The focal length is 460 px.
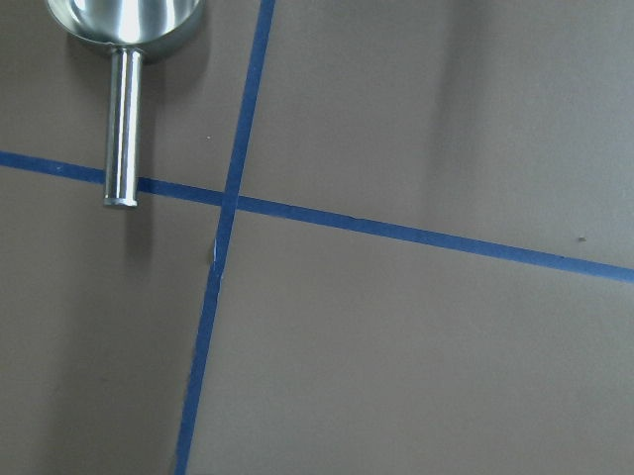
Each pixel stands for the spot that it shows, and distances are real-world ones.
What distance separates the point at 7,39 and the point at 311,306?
27.8 cm

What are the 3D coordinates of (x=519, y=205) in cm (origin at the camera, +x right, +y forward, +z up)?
(14.7, 33.5, 2.2)

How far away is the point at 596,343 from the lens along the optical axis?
1.111 feet

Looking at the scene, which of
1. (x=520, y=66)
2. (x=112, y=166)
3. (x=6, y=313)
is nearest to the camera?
(x=112, y=166)

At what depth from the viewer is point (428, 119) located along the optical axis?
12.99 inches

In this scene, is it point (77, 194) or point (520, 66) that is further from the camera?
point (520, 66)

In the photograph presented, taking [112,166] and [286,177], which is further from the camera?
[286,177]

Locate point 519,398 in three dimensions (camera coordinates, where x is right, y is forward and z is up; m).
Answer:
(0.147, 0.335, -0.119)

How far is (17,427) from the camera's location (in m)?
0.312

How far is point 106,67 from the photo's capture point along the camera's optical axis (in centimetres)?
31.5

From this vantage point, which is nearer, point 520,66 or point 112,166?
point 112,166

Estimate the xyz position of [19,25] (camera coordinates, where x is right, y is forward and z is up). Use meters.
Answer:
(-0.204, 0.311, 0.144)

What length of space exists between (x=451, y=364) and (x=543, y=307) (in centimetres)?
8.0

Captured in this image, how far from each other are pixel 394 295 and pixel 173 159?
18.2 cm

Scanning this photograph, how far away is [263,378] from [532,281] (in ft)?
0.680

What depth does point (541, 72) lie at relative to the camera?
1.101 ft

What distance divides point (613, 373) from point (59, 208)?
0.416 meters

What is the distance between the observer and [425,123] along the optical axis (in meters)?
0.330

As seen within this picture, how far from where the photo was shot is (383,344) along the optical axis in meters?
0.328

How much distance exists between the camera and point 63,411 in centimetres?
31.4

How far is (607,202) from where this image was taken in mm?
339

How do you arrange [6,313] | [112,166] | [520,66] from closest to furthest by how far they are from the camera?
[112,166]
[6,313]
[520,66]

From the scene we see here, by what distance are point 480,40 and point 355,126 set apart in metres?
0.112
